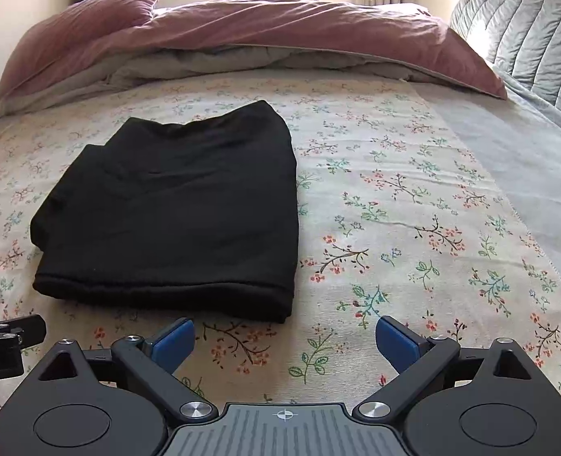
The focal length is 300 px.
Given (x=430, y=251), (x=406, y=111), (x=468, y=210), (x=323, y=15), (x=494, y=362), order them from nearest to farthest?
(x=494, y=362), (x=430, y=251), (x=468, y=210), (x=406, y=111), (x=323, y=15)

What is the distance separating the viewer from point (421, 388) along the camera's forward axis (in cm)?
5.9

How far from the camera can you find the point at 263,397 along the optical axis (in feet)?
0.525

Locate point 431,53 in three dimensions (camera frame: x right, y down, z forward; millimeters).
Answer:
(403, -482, 658)

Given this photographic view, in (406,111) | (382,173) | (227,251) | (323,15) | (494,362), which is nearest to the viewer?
(494,362)

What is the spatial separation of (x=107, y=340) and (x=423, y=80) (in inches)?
33.93

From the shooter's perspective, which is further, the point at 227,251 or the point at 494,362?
the point at 227,251

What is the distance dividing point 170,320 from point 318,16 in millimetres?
773

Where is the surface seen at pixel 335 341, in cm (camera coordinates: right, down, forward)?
(3.6, 7.3, 18.6)

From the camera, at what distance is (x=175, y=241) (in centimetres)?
23.3

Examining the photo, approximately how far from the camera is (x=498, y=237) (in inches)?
10.38

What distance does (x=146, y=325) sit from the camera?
196mm

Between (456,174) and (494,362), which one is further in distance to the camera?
(456,174)

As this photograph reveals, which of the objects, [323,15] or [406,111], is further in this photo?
[323,15]

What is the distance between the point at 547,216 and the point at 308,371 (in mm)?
381

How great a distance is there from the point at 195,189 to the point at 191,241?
0.226 feet

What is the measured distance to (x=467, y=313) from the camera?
0.198 m

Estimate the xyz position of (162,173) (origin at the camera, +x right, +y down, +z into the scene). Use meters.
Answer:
(-0.124, -0.059, 0.302)

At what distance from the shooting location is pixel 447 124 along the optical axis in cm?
47.9

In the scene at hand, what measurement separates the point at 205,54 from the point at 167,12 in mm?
216

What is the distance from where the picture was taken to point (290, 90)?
580mm

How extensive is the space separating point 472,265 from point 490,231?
0.226 feet

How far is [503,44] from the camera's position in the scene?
2.668 ft
